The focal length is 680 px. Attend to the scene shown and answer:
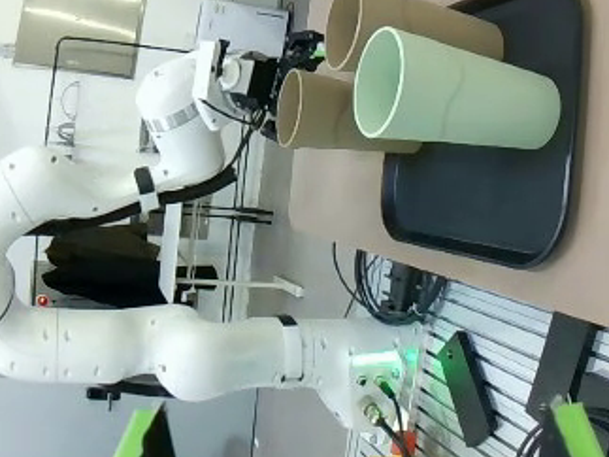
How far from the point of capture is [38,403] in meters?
3.959

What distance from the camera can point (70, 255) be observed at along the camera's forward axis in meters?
3.971

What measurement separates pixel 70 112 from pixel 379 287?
3613mm

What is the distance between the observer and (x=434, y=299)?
0.982m

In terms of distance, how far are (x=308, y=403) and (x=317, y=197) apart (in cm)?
265.0

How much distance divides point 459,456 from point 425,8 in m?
0.611

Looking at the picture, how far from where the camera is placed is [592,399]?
2.143ft

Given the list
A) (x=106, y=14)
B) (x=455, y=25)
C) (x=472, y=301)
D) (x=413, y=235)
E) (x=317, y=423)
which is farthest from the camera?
(x=106, y=14)

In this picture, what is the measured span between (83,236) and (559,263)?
12.671 feet

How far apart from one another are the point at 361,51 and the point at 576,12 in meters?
0.189

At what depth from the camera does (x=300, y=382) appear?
105.6 centimetres

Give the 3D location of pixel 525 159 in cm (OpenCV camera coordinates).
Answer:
(19.7, -6.2, 58.1)

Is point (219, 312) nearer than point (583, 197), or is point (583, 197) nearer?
point (583, 197)

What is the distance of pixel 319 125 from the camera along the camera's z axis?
2.308 ft

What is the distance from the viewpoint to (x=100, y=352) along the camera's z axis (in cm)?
94.3

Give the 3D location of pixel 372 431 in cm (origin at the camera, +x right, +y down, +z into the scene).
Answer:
(10.6, 31.8, 102.5)

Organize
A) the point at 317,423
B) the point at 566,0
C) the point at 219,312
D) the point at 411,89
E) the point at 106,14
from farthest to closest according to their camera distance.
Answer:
the point at 219,312 → the point at 106,14 → the point at 317,423 → the point at 566,0 → the point at 411,89

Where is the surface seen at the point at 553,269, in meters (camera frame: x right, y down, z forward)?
(0.207, 0.034, 0.536)

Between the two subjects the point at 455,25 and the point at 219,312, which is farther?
the point at 219,312

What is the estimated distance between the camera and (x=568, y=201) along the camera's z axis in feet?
1.683

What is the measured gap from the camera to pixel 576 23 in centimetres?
50.9

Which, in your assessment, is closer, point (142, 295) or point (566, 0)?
point (566, 0)

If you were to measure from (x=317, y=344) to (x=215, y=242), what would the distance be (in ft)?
11.572
